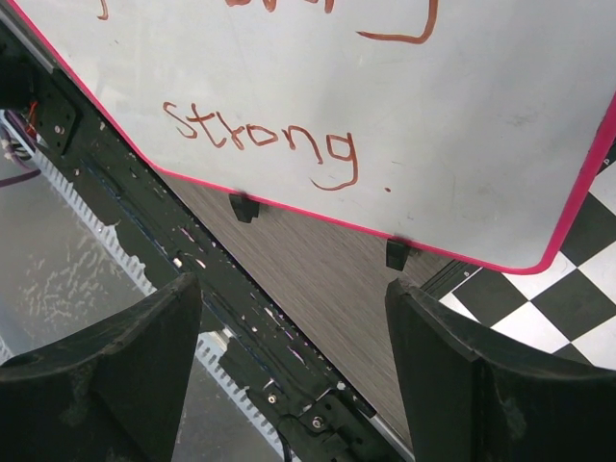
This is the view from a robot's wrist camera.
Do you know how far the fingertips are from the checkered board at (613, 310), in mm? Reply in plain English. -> The Euclidean distance from the gripper fingertips to the checkered board at (613, 310) is 219 mm.
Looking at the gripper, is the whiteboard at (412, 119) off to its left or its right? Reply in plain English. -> To reach the whiteboard at (412, 119), the hand has to go right.
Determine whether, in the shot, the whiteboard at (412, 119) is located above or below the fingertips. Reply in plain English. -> In the shot, the whiteboard at (412, 119) is above the fingertips.
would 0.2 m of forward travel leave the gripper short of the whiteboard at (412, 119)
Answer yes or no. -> no
